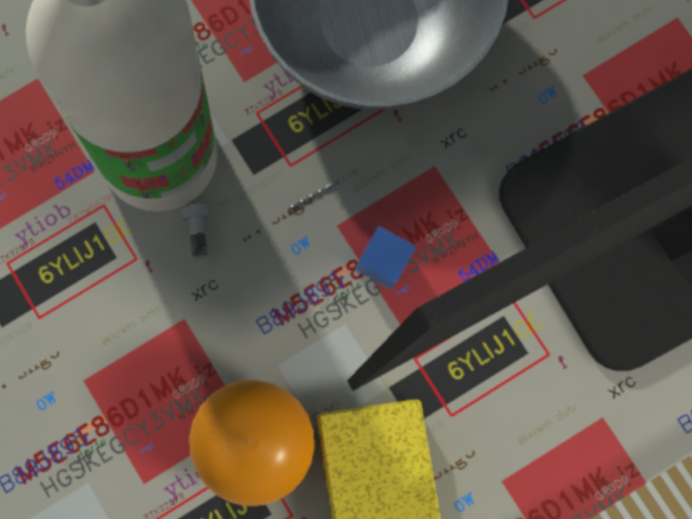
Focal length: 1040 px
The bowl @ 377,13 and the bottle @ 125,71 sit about 323 millimeters from each other.
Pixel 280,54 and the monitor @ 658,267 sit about 309 millimeters from each other.
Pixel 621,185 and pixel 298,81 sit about 249 millimeters from each other.
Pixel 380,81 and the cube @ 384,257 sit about 139 millimeters from each other.
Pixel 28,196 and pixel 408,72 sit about 298 millimeters from each other.
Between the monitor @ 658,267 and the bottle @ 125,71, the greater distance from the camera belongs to the monitor.
